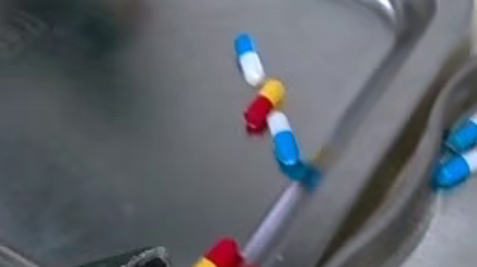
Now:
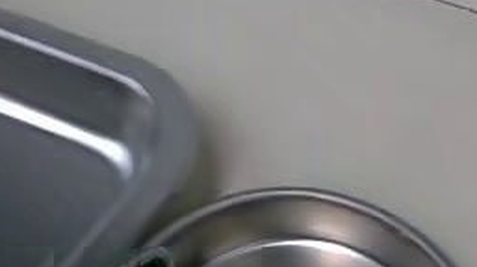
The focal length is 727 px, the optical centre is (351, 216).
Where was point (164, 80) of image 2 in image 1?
out of view
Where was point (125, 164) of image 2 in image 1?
[389, 13]
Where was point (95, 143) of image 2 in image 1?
out of view
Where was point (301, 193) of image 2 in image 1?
out of view
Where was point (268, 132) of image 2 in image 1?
out of view
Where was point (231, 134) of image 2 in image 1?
out of view
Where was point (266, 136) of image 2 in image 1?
out of view
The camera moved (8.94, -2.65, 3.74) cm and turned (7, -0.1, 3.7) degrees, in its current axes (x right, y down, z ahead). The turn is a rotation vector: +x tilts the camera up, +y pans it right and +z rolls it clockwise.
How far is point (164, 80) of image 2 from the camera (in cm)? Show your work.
In image 1: out of view, so can't triangulate
Estimated depth: about 24.8 cm
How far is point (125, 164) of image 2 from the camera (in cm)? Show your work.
In image 1: (389, 13)
Lens distortion: small
Corrected for the turn = (389, 13) rotated by (-7, 0.1, -3.7) degrees = (379, 104)
Parallax in x = 379 - 125 = 254 px
Pixels from centre = 379 - 351 = 28 px
Depth = (focal length * move right - pixels from centre * move ahead) / parallax = (727 * 8.94 - 28 * 3.74) / 254 = (6499.38 - 104.72) / 254 = 6394.66 / 254 = 25.2 cm
